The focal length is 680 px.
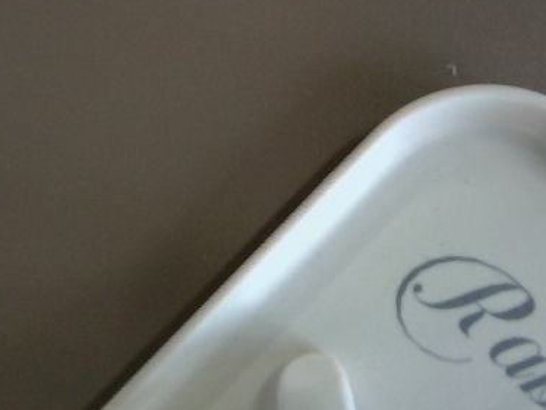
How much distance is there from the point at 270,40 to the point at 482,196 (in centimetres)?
6.4

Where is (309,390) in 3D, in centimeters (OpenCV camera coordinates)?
(0.9, 4.3, 16.0)

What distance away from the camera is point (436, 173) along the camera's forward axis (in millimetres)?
159

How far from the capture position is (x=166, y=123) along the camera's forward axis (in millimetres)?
169

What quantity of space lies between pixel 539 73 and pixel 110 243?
0.11 meters

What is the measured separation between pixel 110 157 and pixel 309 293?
60mm

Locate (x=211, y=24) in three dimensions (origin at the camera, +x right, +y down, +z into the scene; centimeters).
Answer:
(-1.5, -4.5, 16.8)

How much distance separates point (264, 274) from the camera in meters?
0.16

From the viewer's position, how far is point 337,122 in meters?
0.17

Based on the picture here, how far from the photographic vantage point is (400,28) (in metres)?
0.16

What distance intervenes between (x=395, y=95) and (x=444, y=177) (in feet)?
0.08

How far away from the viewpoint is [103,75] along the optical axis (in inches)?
6.74

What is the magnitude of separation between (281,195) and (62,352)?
67 mm

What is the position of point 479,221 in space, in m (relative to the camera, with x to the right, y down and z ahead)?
(0.049, 0.004, 0.159)

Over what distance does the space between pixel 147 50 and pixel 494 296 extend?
104mm

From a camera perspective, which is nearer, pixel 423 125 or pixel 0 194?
pixel 423 125

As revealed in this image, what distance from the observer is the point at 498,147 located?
15.7cm

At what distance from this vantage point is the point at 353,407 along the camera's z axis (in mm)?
161

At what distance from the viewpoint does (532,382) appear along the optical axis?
158 millimetres
